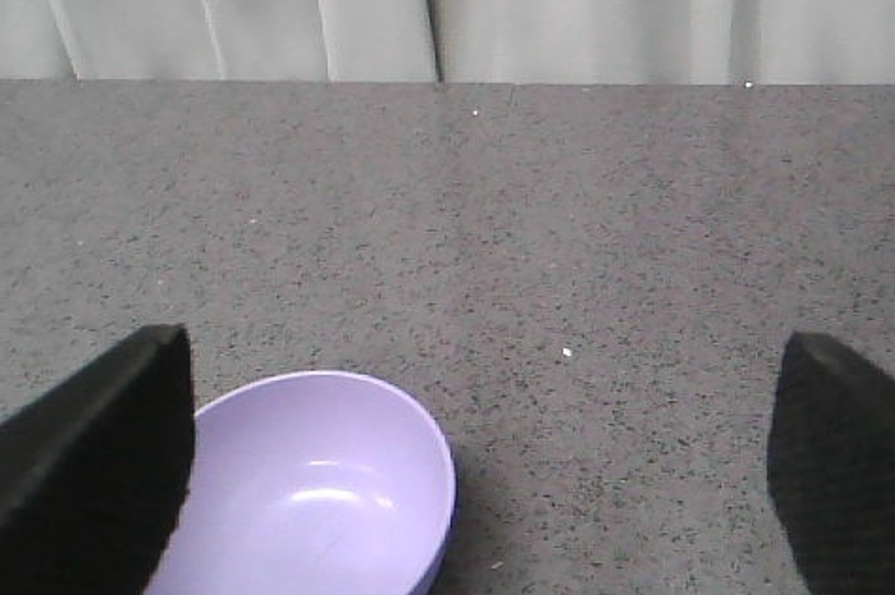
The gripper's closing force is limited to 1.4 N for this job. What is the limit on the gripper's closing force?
1.4 N
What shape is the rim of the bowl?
The rim is rounded.
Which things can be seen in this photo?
A light purple bowl, a speckled grey surface, pale folded material at the back and two dark gripper fingers.
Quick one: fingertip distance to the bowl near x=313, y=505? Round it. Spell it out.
thirteen inches
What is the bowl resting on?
A speckled grey surface
